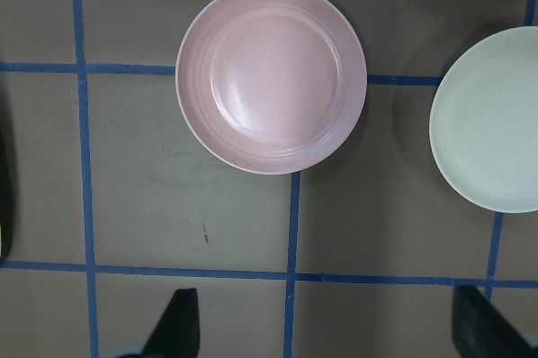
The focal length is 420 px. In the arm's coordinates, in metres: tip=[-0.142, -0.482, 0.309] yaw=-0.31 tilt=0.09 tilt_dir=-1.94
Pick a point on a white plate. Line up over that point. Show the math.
White plate: at (502, 117)
Spot straight below the gripper: (302, 144)
Error right in the picture ~ 0.223 m
Error up in the picture ~ 0.028 m
Picture right, in the arm's axes = (cos(yaw), sin(yaw)) = (cos(-0.31), sin(-0.31)) = (0.952, -0.305)
Picture up, in the arm's axes = (-sin(yaw), cos(yaw)) = (0.305, 0.952)
Move = error right * picture right + error up * picture up = 0.223 * (0.952, -0.305) + 0.028 * (0.305, 0.952) = (0.221, -0.041) m
New position = tip + move = (-0.142, -0.482) + (0.221, -0.041) = (0.079, -0.523) m
Distance to move = sqrt(0.221**2 + (-0.041)**2) = 0.225 m
Lined up before moving (within 0.02 m)? 0.225 >= 0.02, so no
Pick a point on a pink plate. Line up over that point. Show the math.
Pink plate: at (271, 66)
Spot straight below the gripper: (302, 144)
Error right in the picture ~ -0.034 m
Error up in the picture ~ 0.088 m
Picture right, in the arm's axes = (cos(yaw), sin(yaw)) = (cos(-0.31), sin(-0.31)) = (0.952, -0.305)
Picture up, in the arm's axes = (-sin(yaw), cos(yaw)) = (0.305, 0.952)
Move = error right * picture right + error up * picture up = -0.034 * (0.952, -0.305) + 0.088 * (0.305, 0.952) = (-0.006, 0.094) m
New position = tip + move = (-0.142, -0.482) + (-0.006, 0.094) = (-0.148, -0.388) m
Distance to move = sqrt((-0.006)**2 + 0.094**2) = 0.094 m
Lined up before moving (within 0.02 m)? 0.094 >= 0.02, so no
